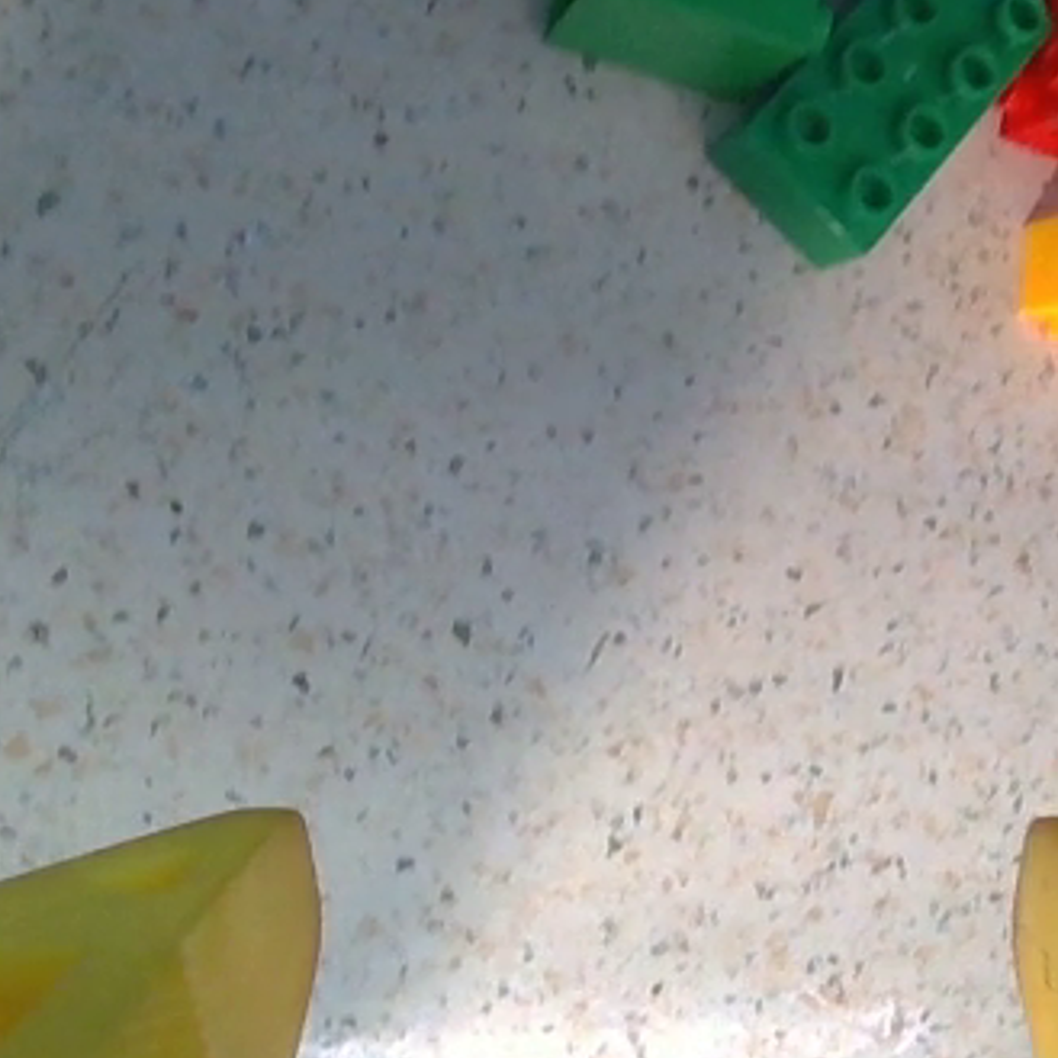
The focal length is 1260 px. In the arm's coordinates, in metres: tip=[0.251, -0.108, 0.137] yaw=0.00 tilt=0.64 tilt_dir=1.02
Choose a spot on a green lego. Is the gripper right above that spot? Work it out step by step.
Green lego: at (857, 133)
Where the gripper would land: (395, 671)
Gap right in the picture ≈ 0.077 m
Gap up in the picture ≈ 0.094 m
Picture right, in the arm's axes = (cos(yaw), sin(yaw)) = (cos(0.00), sin(0.00)) = (1.000, 0.000)
Picture up, in the arm's axes = (-sin(yaw), cos(yaw)) = (0.000, 1.000)
Move = gap right * picture right + gap up * picture up = 0.077 * (1.000, 0.000) + 0.094 * (0.000, 1.000) = (0.077, 0.094) m
New position = tip + move = (0.251, -0.108) + (0.077, 0.094) = (0.328, -0.014) m
Length of the move = sqrt(0.077^2 + 0.094^2) = 0.122 m
Lined up (within 0.02 m)? 0.122 >= 0.02, so no
